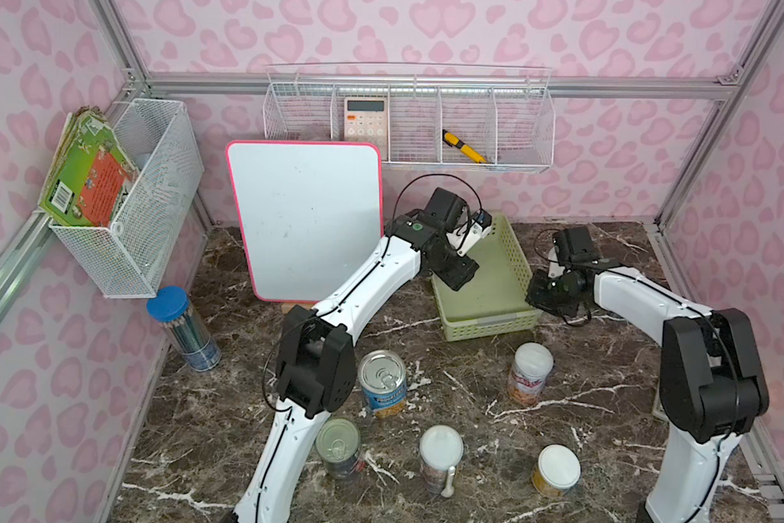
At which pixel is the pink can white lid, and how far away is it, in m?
(533, 361), 0.849 m
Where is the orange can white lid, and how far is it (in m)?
(556, 471), 0.777 m
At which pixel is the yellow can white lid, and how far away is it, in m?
(441, 446), 0.738 m
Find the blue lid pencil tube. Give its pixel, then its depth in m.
(170, 305), 0.830 m
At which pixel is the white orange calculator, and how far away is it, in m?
(365, 116), 0.965 m
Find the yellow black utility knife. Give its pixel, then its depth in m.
(452, 139), 1.008 m
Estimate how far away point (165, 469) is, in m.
0.849
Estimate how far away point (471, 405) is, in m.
0.919
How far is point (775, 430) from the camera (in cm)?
91.4
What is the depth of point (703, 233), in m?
1.130
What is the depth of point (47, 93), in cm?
74.5
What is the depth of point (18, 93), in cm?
69.8
